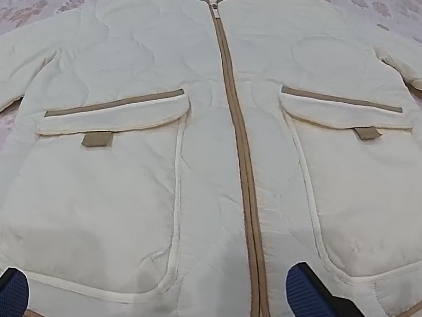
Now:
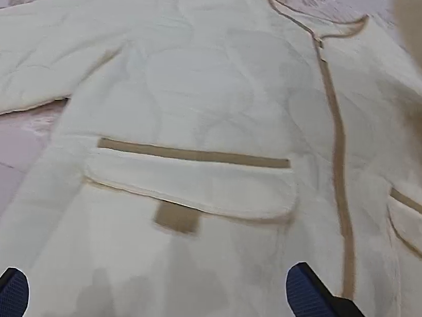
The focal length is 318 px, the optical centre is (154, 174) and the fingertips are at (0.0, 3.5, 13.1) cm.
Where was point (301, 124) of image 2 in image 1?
[193, 65]
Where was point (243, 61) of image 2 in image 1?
[146, 38]
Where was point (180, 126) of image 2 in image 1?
[101, 90]
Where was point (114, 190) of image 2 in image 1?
[56, 136]
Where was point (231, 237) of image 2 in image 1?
[137, 141]
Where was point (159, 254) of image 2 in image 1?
[88, 164]
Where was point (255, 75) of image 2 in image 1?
[156, 44]
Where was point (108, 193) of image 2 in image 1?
[53, 139]
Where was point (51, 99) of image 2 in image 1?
[12, 100]
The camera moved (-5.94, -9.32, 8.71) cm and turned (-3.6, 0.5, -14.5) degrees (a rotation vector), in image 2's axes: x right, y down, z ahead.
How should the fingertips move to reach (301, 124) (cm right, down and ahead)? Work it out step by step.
In image 1: (193, 65)
Lens distortion: too large to triangulate
Depth by eye ≈ 27.6 cm
Right of the camera ≈ 13.9 cm
Down from the camera ≈ -4.7 cm
From the fingertips = (right, down, depth) - fingertips = (13.9, -4.7, 27.6) - (0.0, 3.5, 13.1) = (13.9, -8.2, 14.5) cm
Is that point where the fingertips would close? no
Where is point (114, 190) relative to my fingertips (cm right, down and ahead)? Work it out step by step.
In image 1: (56, 136)
Lens distortion: small
With the camera's turn undone = (56, 136) rotated by (3.6, -0.5, 14.5) degrees = (67, 91)
Parallax in y = 91 - 190 = -99 px
Pixels from centre = 91 - 174 = -83 px
Depth = (focal length · move down - pixels from centre · move ahead) / parallax = (318 · (-9.32) - (-83) · 8.71) / (-99) = (-2963.76 - (-722.93)) / (-99) = -2240.83 / (-99) = 22.6 cm
Right of the camera = (x - centre x) · depth / focal length = (114 - 154) · 22.6 / 318 = -2.8 cm
Down from the camera = (y - centre y) · depth / focal length = (190 - 174) · 22.6 / 318 = 1.1 cm
From the fingertips = (right, down, depth) - fingertips = (-2.8, 1.1, 22.6) - (0.0, 3.5, 13.1) = (-2.8, -2.4, 9.5) cm
Is that point where the fingertips would close? no
